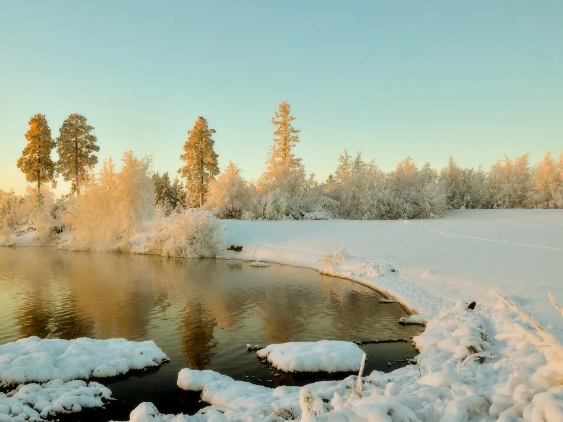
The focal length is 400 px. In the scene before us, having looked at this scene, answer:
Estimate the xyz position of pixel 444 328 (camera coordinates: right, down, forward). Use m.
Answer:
(5.04, 3.65, 12.57)

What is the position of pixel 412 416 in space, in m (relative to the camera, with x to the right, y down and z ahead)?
(1.49, 2.34, 4.64)

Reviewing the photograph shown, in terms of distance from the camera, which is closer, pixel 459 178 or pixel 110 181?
pixel 110 181

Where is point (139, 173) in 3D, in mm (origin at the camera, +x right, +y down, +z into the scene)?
(-13426, -3499, 36893)

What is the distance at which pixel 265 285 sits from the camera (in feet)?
67.5

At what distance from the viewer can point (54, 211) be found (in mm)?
41870

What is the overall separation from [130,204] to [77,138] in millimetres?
16557

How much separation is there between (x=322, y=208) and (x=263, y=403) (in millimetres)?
34567

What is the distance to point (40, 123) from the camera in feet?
141

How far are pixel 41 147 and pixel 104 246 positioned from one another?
667 inches

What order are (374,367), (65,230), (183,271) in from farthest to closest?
(65,230), (183,271), (374,367)

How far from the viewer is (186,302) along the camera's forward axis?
16682 mm

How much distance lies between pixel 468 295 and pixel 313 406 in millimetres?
13104

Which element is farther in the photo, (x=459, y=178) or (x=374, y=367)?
(x=459, y=178)

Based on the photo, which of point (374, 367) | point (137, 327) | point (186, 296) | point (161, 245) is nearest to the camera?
point (374, 367)

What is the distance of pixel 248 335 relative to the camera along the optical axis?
41.8 ft

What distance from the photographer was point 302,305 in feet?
55.0

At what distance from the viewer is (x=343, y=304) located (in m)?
16.9

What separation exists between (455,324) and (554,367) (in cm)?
793

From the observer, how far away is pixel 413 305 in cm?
1590

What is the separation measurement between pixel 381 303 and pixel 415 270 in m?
4.71

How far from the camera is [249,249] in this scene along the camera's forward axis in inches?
1236

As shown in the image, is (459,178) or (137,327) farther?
(459,178)
